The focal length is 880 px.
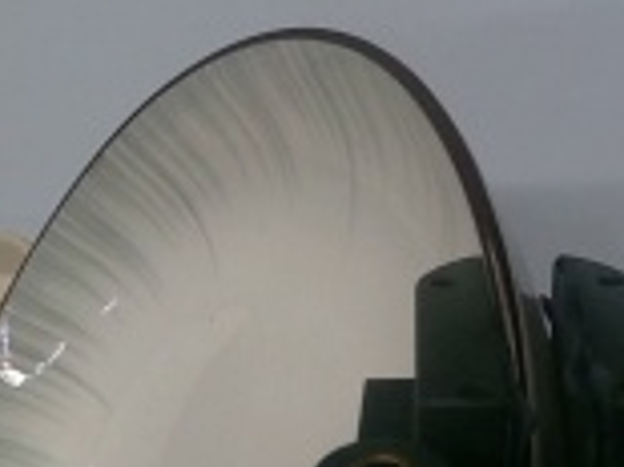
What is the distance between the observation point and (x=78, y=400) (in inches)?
7.75

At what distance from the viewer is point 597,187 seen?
0.206 m

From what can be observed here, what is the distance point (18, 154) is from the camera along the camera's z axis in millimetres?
332

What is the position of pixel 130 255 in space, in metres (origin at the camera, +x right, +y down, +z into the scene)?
(-0.038, 0.005, 0.199)

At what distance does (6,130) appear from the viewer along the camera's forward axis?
1.136 feet

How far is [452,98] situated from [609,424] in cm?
18.5

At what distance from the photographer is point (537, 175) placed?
217 mm

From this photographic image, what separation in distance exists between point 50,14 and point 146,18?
0.193 feet

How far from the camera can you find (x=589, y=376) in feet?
0.256

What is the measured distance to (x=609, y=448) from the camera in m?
0.072

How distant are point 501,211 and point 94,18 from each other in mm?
218

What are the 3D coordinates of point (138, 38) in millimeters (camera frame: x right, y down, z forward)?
(-63, -73, 346)

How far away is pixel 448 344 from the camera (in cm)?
8.3

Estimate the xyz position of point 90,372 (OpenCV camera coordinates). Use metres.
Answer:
(-0.047, 0.030, 0.198)

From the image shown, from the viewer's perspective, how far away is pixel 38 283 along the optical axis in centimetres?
20.5
